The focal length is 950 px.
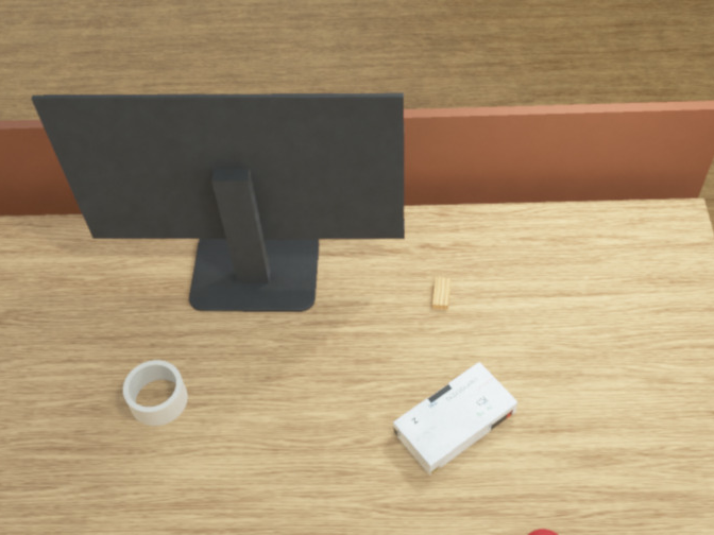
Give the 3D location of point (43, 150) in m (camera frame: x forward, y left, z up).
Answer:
(1.699, 0.561, 0.210)

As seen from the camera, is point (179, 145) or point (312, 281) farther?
point (312, 281)

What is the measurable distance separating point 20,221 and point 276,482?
0.730m

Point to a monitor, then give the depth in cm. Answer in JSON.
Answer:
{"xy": [236, 180], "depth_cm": 143.5}

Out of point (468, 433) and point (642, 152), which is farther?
point (642, 152)

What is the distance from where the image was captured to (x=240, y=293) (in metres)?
1.642

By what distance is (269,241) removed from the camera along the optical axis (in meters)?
1.707

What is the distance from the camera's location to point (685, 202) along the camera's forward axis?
1.730 meters

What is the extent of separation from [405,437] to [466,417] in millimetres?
100

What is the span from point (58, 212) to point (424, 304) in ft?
2.449

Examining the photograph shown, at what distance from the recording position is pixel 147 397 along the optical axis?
1542 millimetres

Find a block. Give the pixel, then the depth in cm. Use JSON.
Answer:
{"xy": [441, 293], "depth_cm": 161.9}

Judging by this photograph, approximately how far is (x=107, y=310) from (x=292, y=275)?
32.5 cm

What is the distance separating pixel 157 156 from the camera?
4.711 feet

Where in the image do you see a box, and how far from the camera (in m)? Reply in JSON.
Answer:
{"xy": [455, 417], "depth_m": 1.456}

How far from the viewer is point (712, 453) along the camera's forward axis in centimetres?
144.0

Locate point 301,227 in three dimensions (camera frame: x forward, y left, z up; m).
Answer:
(1.565, 0.092, 0.066)

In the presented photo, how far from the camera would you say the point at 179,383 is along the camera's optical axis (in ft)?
4.919

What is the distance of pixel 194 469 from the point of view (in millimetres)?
1464
